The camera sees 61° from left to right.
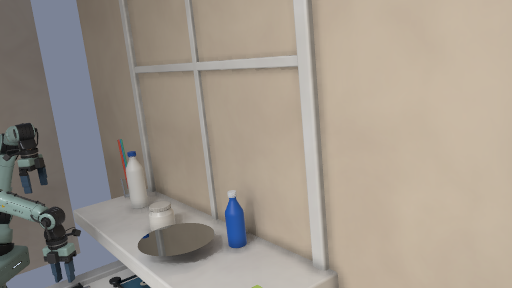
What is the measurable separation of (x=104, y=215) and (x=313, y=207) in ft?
3.290

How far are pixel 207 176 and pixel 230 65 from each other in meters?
0.456

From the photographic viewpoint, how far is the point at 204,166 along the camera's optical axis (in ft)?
5.339

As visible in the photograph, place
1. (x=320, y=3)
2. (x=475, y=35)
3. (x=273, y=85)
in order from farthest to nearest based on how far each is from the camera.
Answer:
(x=273, y=85) → (x=320, y=3) → (x=475, y=35)

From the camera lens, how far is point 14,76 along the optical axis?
3.503 meters

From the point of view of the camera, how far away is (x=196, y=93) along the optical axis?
1.538m

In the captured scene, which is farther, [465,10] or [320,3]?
[320,3]

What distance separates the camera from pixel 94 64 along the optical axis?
2354mm

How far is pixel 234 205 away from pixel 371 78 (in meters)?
0.609

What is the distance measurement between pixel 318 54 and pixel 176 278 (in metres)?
0.722

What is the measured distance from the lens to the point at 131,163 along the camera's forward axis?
1.791 metres

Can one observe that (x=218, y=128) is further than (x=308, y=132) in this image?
Yes

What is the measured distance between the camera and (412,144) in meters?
0.907

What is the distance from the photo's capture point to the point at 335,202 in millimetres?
1121

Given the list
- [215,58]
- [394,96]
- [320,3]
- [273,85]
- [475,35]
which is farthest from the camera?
[215,58]

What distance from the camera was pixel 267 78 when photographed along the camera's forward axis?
123.2 cm

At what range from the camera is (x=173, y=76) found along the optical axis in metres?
1.672

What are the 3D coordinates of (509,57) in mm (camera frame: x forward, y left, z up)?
(726, -423, 144)

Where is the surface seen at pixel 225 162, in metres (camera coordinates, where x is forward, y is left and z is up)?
(1.504, 0.105, -0.064)

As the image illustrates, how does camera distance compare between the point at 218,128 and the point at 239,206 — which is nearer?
the point at 239,206

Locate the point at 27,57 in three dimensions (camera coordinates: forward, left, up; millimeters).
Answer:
(3545, 1860, 704)

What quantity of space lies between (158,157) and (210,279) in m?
0.864

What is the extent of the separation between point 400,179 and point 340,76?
27.3cm
